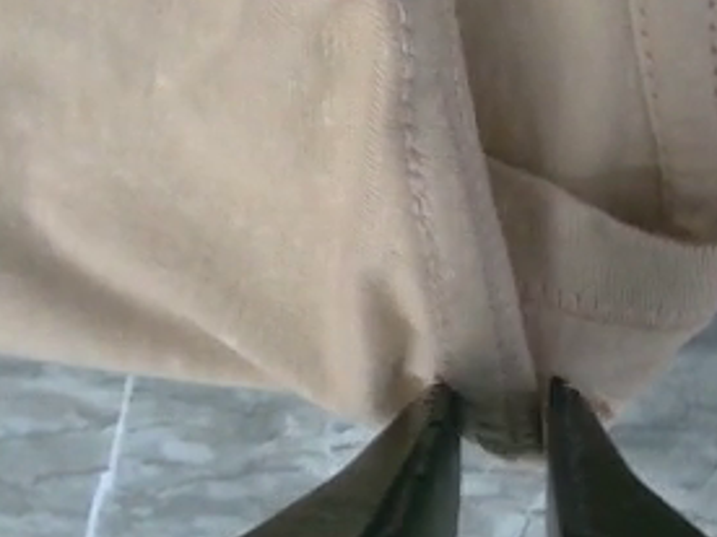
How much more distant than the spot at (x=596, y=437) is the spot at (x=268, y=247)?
Approx. 3.0 centimetres.
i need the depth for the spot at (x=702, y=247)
Approx. 12.8 centimetres.
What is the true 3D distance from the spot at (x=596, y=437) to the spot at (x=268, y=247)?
Approx. 5.5 centimetres.
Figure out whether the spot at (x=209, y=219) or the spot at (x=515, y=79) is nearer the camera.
The spot at (x=515, y=79).
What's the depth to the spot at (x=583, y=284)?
Approx. 13.5 centimetres.
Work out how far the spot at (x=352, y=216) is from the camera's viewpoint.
Approx. 13.6 centimetres.
